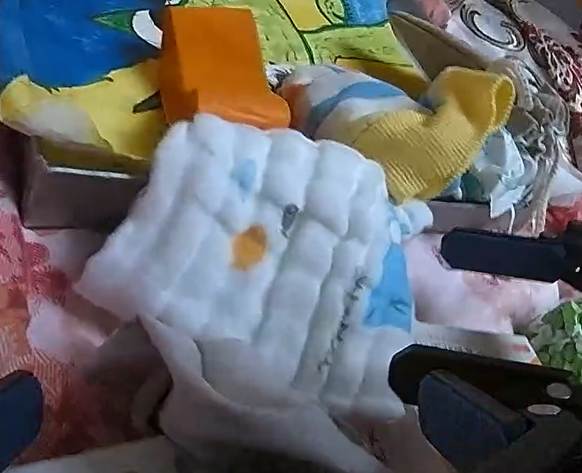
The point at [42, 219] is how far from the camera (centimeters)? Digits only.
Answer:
19.6
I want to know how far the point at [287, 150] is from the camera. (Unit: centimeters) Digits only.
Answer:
20.6
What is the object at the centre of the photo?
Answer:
It is a puffy white cloth with a quilted texture and a few coloured printed marks.
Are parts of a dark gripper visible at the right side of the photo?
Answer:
Yes, dark gripper parts are visible at the right side.
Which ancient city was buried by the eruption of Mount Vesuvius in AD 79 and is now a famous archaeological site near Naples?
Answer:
Pompeii
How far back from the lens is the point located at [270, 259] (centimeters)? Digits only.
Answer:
19.4
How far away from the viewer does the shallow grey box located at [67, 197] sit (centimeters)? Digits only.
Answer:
19.2
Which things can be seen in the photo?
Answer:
The photo shows a puffy white cloth, a greyish cloth, an orange object, a ribbed yellow fabric item, a colourful printed fabric, a shallow box, a floral cover and dark gripper parts.
